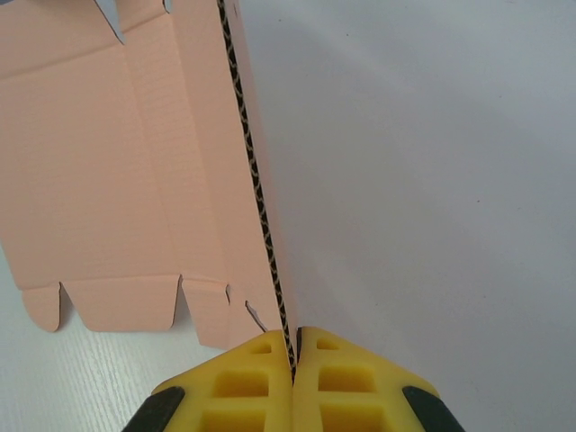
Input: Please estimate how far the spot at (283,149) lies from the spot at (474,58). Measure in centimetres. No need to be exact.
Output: 20 centimetres
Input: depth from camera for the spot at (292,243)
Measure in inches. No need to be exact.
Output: 10 inches
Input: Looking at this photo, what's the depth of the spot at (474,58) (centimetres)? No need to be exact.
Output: 33 centimetres
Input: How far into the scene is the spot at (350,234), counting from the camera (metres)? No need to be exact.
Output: 0.26 metres
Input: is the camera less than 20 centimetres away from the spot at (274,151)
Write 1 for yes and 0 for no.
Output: 0
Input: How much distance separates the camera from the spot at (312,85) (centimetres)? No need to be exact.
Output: 34 centimetres
